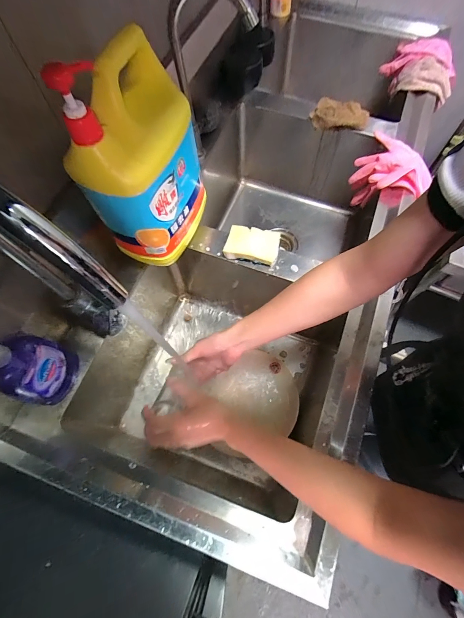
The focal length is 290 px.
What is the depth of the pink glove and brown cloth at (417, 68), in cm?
85.2
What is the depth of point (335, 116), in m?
0.73
